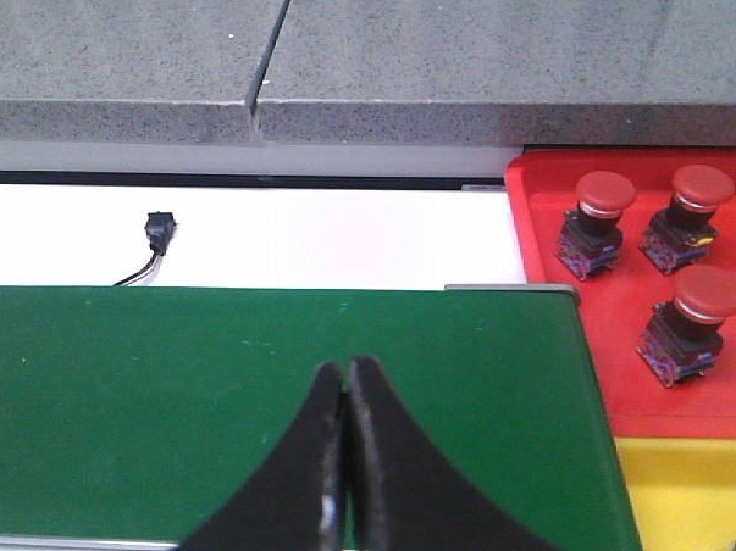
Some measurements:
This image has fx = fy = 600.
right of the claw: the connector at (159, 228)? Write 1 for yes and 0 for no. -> 0
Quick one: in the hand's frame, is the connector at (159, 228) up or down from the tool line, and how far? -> The gripper's vertical error to the connector at (159, 228), expressed in its own frame, is 8.8 cm down.
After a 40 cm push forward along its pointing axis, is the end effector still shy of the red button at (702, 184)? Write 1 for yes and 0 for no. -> 0
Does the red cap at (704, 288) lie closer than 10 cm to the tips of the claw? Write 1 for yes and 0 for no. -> 0
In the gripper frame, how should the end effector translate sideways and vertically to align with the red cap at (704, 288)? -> Aligning the claw with the red cap at (704, 288) in the gripper frame takes 20.0 cm to the right and 7.2 cm down.
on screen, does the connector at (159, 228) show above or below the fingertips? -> In the photo, the connector at (159, 228) is above the fingertips.
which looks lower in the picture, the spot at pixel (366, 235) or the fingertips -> The fingertips are lower in the picture.
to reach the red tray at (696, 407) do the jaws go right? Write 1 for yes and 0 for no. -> 1
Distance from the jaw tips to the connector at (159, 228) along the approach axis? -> The connector at (159, 228) is 36.2 cm ahead.
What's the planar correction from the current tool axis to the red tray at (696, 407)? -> To line the gripper up with the red tray at (696, 407) in its own frame, it should move 21.3 cm to the right and 15.4 cm down.
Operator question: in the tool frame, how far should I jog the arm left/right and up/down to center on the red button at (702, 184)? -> To line the gripper up with the red button at (702, 184) in its own frame, it should move 23.3 cm to the right and 3.3 cm down.
